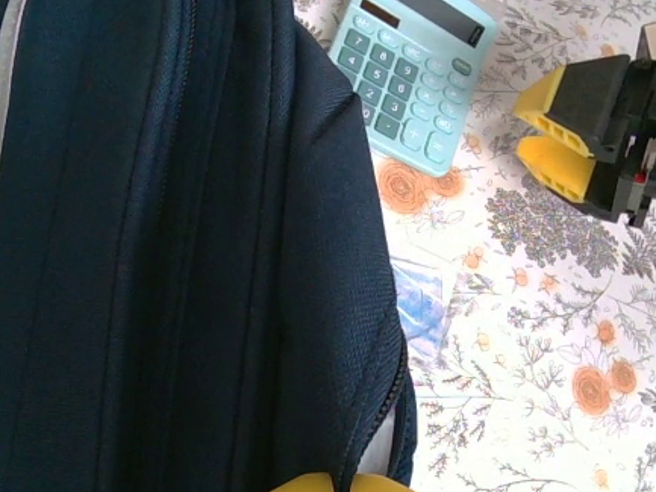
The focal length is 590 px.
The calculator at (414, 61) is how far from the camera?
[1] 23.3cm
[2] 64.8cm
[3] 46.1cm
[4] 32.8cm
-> 3
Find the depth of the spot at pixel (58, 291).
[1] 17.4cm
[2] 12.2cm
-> 2
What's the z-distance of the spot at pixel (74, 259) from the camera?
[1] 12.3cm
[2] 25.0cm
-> 1
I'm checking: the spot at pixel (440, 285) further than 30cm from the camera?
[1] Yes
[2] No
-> 1
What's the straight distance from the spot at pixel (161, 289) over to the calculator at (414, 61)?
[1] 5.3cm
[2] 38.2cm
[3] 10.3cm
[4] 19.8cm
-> 2
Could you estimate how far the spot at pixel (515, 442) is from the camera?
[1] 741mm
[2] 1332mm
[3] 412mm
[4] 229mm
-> 3
